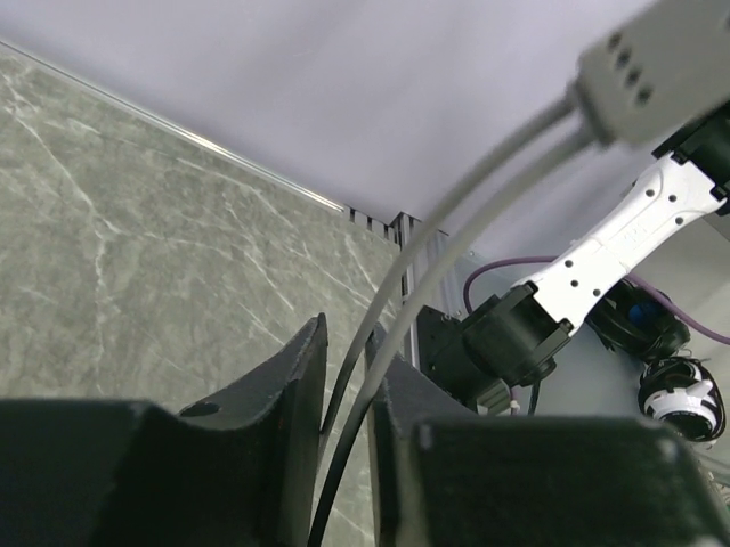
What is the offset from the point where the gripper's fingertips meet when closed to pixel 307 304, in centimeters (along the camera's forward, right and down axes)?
(32.8, -5.4, 1.3)

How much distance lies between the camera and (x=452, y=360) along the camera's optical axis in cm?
47.3

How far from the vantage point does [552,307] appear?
1.322 ft

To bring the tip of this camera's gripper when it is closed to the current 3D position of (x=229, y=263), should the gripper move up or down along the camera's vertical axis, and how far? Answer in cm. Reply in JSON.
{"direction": "up", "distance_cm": 3.1}

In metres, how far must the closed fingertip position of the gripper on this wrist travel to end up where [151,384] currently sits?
0.254

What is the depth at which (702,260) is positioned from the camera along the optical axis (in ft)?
2.777

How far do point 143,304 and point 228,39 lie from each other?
34.8cm

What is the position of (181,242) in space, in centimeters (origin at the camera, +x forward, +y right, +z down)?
(44.1, -18.0, -3.4)

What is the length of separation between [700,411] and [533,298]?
43.3 cm

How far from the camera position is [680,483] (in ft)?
0.097

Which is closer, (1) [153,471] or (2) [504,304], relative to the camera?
(1) [153,471]

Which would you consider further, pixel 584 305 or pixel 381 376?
pixel 584 305

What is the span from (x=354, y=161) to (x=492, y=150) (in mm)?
192

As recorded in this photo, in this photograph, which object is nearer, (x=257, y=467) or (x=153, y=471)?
(x=153, y=471)

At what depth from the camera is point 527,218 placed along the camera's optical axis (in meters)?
0.708

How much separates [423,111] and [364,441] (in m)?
0.421

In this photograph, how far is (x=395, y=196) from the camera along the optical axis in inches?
26.97

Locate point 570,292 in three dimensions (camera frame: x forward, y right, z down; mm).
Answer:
(403, 188, 14)

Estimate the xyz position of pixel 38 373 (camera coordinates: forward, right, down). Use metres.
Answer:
(0.303, -0.223, 0.067)

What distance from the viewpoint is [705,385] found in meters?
0.642

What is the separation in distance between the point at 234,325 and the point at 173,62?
0.362 meters

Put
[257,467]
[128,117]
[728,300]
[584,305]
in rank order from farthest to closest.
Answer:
1. [728,300]
2. [128,117]
3. [584,305]
4. [257,467]

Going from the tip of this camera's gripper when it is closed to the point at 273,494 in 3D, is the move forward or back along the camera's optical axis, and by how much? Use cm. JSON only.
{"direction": "back", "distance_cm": 8.1}

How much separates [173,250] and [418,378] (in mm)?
391

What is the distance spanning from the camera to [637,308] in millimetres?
858

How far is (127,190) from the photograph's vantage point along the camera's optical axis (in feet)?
1.463

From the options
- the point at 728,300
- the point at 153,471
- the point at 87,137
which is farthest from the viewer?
the point at 728,300
